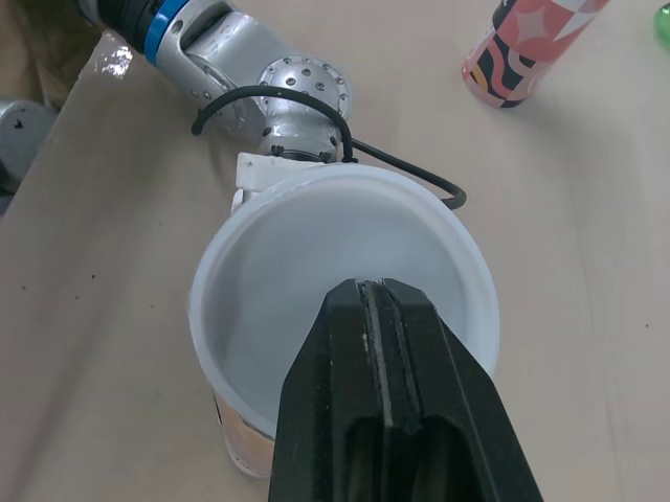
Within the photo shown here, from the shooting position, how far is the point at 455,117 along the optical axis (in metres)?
0.357

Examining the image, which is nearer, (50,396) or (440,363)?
(440,363)

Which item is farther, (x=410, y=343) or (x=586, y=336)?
(x=586, y=336)

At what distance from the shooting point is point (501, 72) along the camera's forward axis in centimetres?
32.7

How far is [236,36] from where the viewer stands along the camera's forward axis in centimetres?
22.3

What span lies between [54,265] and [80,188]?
49 millimetres

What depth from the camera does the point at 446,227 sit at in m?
0.098

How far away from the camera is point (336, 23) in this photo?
0.351 meters

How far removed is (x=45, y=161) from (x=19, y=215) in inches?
1.49

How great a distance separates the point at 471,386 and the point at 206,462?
7.39 inches

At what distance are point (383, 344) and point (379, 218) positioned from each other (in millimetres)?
40

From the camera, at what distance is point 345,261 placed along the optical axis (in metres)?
0.101

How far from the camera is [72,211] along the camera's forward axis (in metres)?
0.234

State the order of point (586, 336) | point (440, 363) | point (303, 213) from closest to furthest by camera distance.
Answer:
point (440, 363), point (303, 213), point (586, 336)

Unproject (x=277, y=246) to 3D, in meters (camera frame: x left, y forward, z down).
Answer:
(0.014, 0.097, -0.001)

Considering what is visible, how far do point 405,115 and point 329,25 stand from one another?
0.103 meters

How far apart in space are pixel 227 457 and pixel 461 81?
35.8 cm

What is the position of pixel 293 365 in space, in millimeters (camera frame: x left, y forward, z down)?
(7, 67, 19)

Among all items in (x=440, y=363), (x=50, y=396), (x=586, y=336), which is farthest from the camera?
(x=586, y=336)

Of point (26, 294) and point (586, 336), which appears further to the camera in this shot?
point (586, 336)

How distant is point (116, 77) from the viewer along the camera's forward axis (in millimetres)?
277

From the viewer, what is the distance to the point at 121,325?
0.716 ft

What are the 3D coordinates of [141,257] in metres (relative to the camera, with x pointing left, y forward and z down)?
(0.112, 0.234, 0.003)
